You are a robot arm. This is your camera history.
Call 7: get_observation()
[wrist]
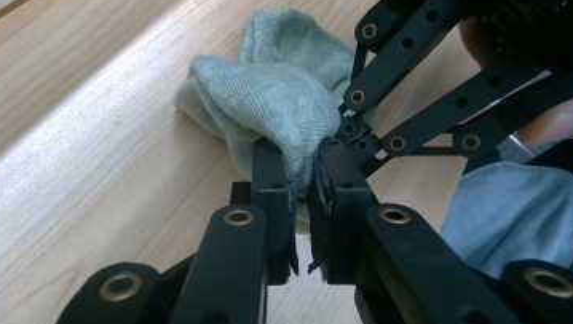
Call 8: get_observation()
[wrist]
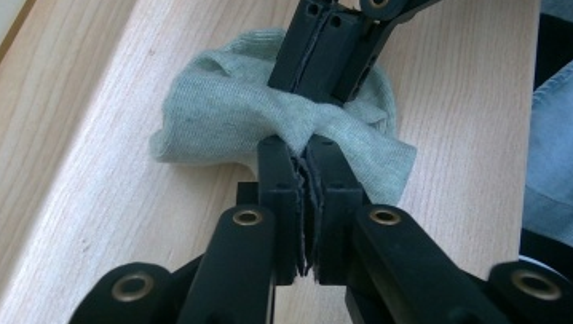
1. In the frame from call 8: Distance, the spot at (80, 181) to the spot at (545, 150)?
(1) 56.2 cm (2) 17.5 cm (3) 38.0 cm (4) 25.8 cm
(4)
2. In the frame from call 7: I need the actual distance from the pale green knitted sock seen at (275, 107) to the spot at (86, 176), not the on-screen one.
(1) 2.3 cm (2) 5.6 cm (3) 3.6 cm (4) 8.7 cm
(4)
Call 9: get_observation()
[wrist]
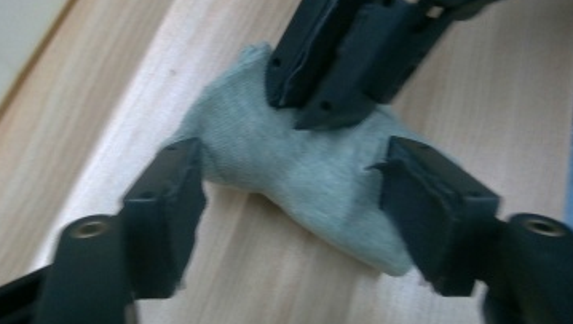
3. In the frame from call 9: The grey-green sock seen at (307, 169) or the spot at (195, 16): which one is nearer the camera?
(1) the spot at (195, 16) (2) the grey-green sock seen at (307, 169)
(2)
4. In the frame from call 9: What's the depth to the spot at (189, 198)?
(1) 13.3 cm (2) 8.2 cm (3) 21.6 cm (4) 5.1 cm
(2)
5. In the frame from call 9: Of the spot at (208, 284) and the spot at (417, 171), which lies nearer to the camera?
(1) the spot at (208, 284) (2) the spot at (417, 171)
(2)
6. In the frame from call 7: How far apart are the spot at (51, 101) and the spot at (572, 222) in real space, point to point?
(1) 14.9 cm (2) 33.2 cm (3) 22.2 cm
(2)
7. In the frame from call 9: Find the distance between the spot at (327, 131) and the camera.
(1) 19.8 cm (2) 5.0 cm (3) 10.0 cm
(3)
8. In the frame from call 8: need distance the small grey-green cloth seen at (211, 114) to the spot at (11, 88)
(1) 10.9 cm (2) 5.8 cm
(1)
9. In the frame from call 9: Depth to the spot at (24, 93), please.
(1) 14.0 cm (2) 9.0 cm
(1)
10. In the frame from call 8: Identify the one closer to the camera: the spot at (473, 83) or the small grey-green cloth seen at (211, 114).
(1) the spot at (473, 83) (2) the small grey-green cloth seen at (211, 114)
(2)
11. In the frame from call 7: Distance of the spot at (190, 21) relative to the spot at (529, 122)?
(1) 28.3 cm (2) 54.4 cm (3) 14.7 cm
(3)
